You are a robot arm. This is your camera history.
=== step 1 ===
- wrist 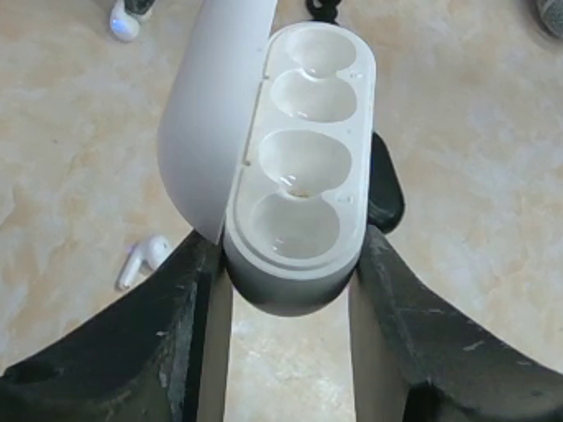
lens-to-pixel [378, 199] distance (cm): 39.9
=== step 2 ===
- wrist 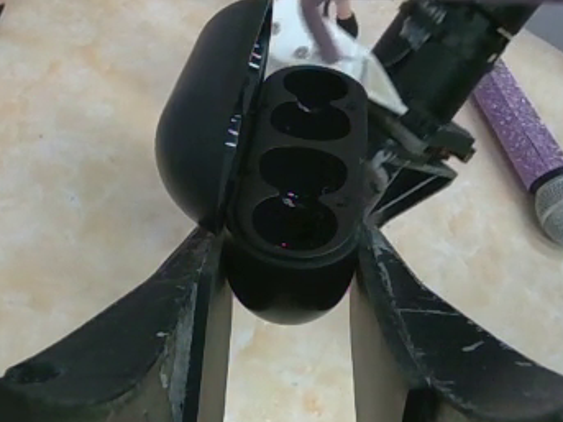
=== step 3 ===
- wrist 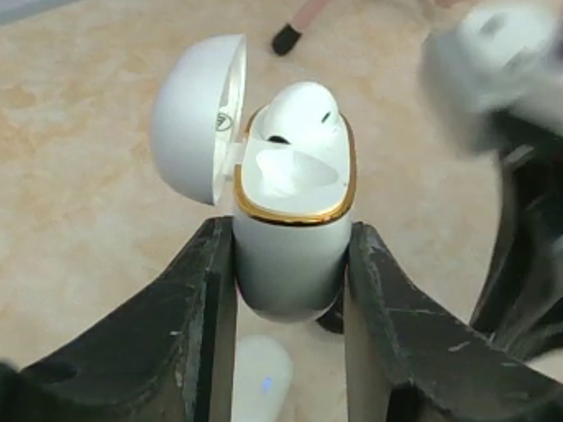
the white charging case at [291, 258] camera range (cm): 12.5
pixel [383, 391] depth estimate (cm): 7.9
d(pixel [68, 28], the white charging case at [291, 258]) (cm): 52.7
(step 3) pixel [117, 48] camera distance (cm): 58.7
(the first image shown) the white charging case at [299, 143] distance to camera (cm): 12.8
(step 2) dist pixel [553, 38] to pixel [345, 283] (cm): 79.9
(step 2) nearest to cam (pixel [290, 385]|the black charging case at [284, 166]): black charging case at [284, 166]
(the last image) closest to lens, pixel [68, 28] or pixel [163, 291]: pixel [163, 291]
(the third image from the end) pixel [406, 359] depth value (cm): 8.0
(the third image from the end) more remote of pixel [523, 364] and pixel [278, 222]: pixel [278, 222]
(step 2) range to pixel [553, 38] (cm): 82.5
